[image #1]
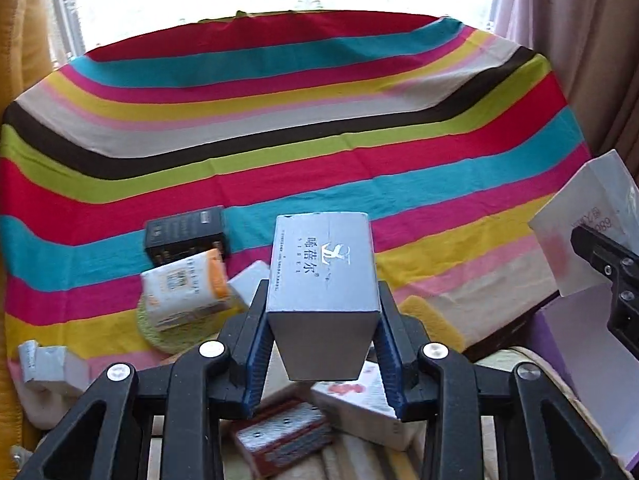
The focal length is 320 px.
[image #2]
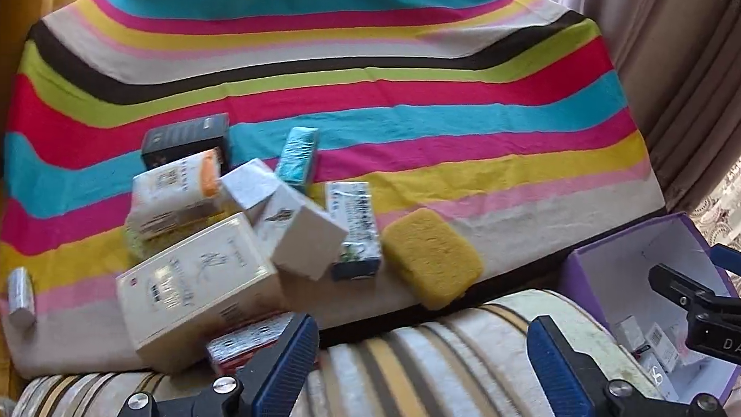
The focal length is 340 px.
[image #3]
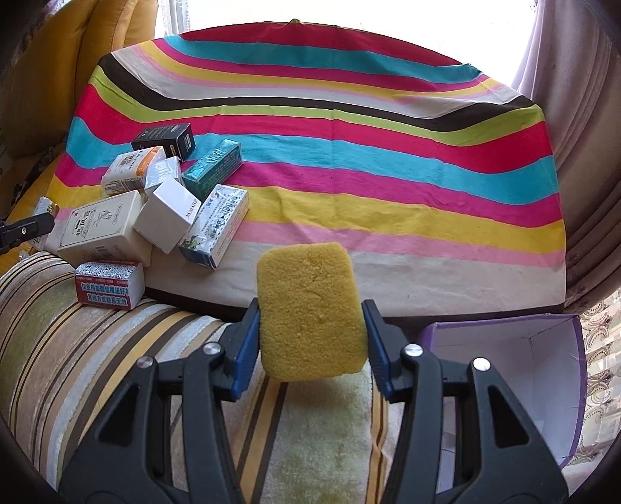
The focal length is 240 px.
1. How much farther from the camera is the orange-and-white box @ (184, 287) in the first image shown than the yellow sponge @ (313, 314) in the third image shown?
5.2 inches
